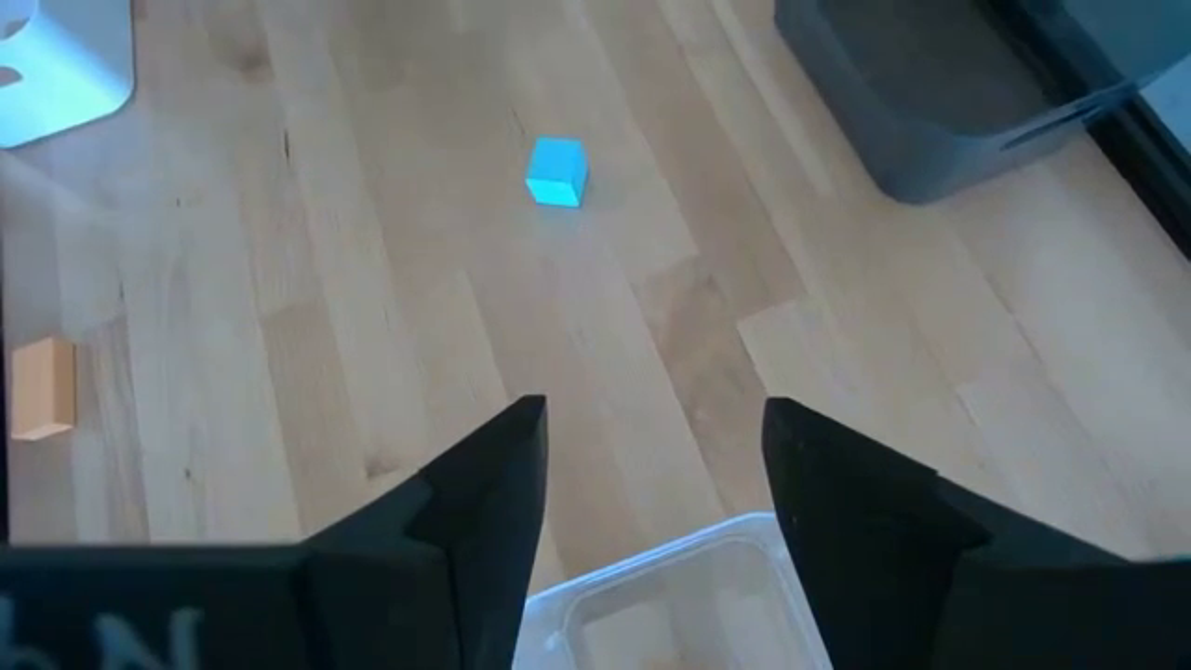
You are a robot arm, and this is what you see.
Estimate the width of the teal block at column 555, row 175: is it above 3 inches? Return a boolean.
false

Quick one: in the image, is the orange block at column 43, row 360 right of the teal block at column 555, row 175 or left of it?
left

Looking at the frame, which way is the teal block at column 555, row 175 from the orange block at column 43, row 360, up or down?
up

